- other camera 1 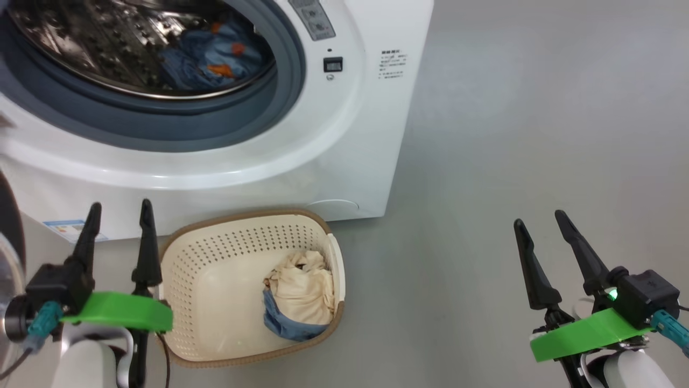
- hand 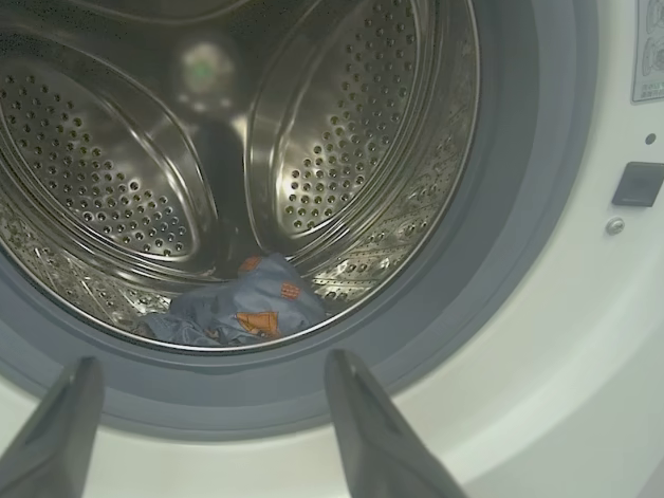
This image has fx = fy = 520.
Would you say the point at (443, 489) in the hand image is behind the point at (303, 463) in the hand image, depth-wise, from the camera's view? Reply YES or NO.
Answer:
NO
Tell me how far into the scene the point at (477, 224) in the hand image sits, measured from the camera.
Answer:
approximately 29.4cm
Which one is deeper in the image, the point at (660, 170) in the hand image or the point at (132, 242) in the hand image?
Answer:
the point at (132, 242) in the hand image
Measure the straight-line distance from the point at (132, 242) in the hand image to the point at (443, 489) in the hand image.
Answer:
approximately 57.7cm
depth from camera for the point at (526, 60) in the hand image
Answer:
approximately 25.3cm
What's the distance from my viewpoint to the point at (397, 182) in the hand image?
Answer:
approximately 63.0cm
